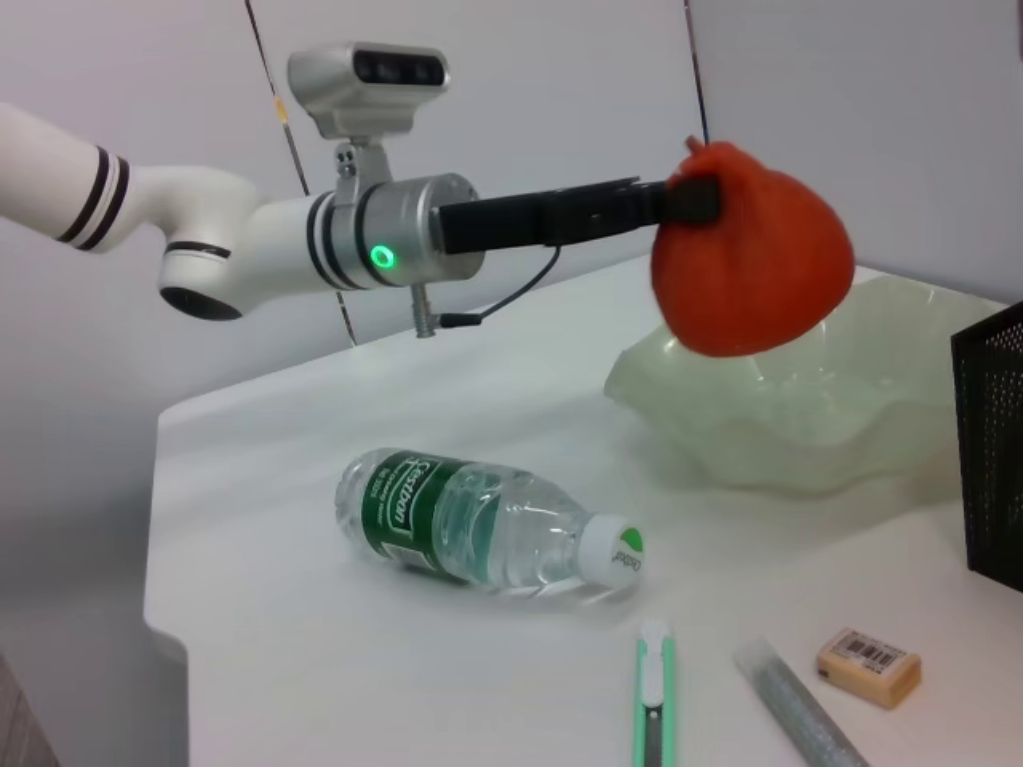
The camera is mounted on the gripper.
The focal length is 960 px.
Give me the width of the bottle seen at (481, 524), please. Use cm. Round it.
Probably around 6 cm.
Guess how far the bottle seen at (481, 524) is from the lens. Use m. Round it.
I'd estimate 0.47 m.
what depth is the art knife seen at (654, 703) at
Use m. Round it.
I'd estimate 0.37 m.
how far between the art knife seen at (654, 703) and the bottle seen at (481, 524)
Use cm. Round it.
Just about 13 cm.
